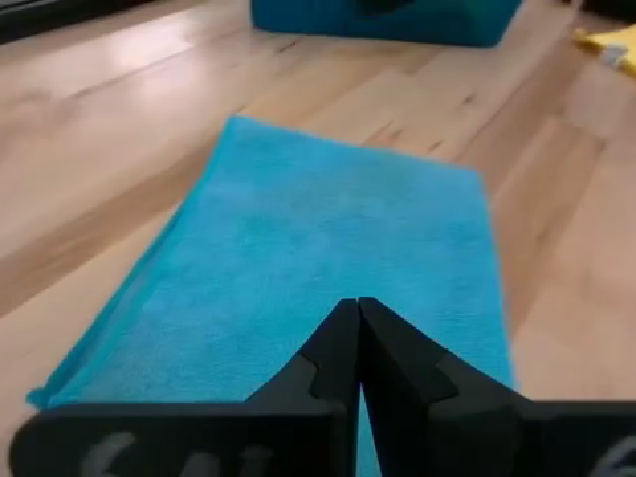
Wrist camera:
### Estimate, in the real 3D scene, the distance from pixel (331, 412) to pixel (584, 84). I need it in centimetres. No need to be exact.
about 44 cm

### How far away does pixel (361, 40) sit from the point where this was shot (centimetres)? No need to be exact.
about 39 cm

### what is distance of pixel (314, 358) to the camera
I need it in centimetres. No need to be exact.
about 7 cm

